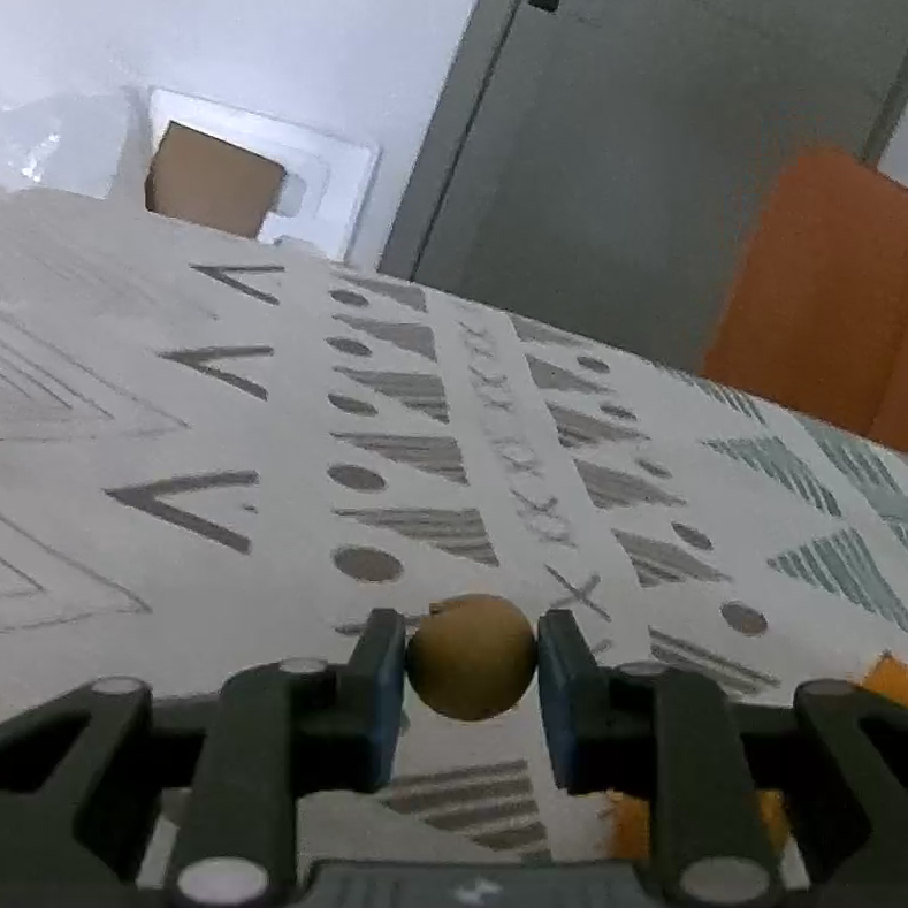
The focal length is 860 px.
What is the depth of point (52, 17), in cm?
135.0
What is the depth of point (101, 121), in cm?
131.9
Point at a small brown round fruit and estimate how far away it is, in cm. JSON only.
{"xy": [474, 643], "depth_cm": 13.4}
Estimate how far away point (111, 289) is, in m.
0.324
